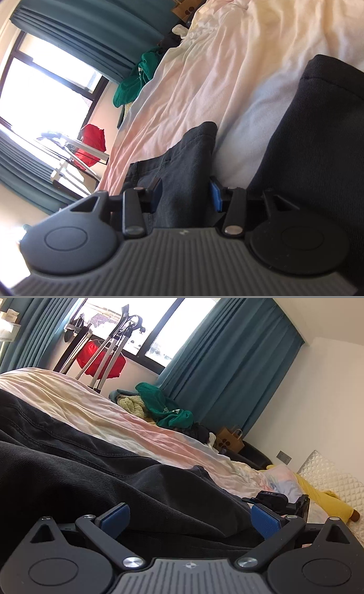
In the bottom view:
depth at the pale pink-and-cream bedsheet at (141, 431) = 0.63 meters.
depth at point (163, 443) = 0.67 meters.
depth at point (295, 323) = 1.84 meters.
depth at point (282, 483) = 1.23 meters.
